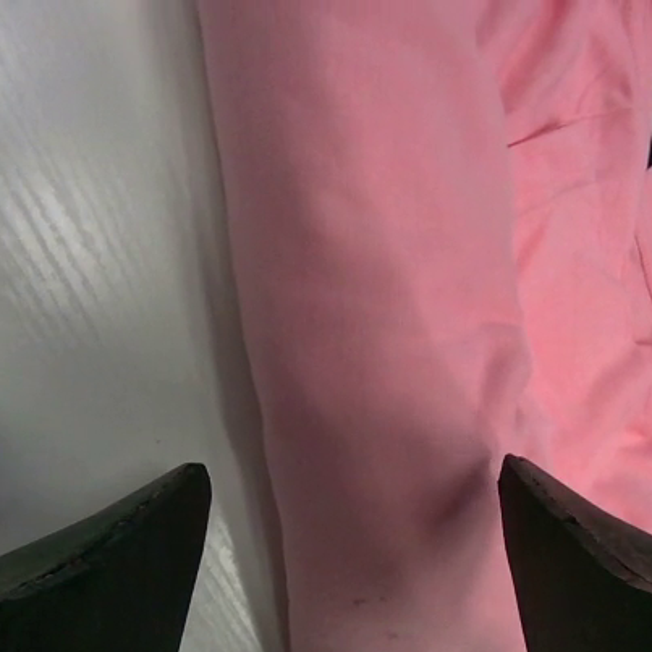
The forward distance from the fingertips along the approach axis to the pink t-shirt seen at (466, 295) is 3.9 centimetres.
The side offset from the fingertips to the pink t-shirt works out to 2.8 centimetres right.
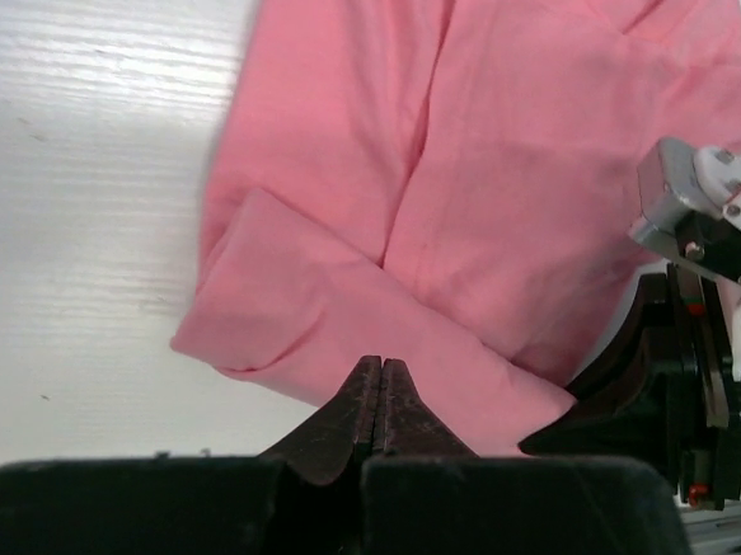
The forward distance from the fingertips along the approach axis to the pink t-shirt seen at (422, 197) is 10.5 centimetres.
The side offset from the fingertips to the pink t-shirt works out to 1.5 centimetres right.
